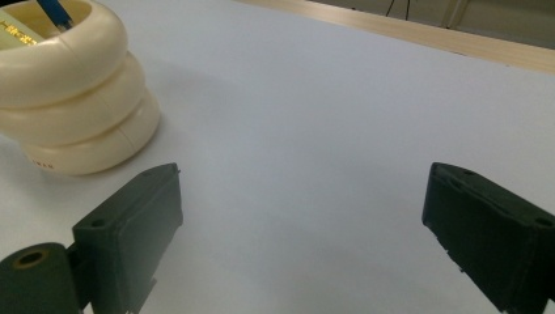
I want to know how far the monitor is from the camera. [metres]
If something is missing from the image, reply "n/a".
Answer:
n/a
Any holder in view? True or false?
Answer:
true
